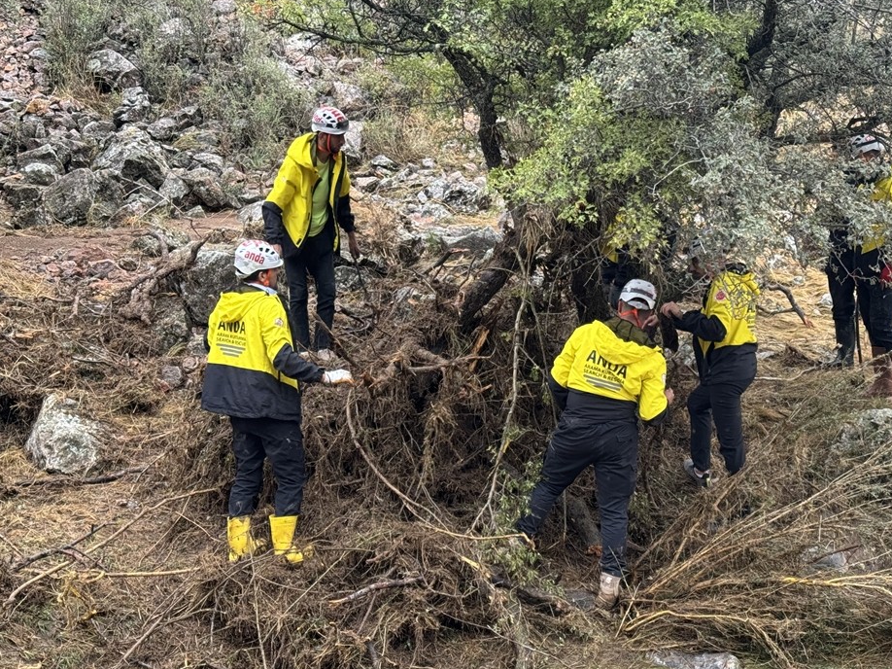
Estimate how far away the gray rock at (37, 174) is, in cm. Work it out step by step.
Endpoints: (20, 169), (58, 177)
True size ≈ 38.0 cm
Apparent size = √((58 − 20)² + (177 − 169)²) = 39 px
Focal length ≈ 1000 px
Distance = focal length × true size / apparent size = 1000 × 38.0 / 39 = 974.4 cm
